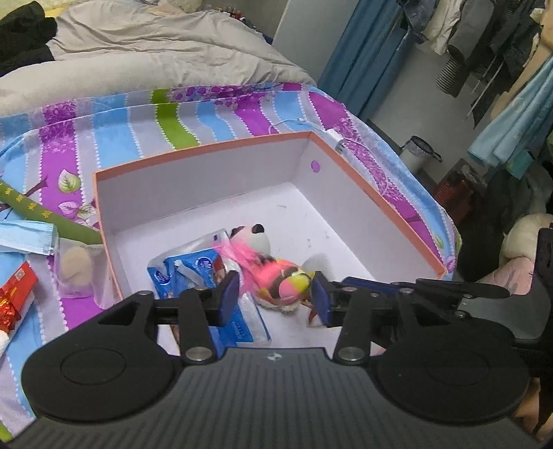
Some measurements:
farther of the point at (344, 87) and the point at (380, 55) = point at (344, 87)
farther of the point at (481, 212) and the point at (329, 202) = point at (481, 212)
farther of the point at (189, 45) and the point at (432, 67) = point at (432, 67)
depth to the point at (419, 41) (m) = 1.10
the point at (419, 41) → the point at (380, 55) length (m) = 0.65
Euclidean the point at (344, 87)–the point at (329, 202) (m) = 2.07
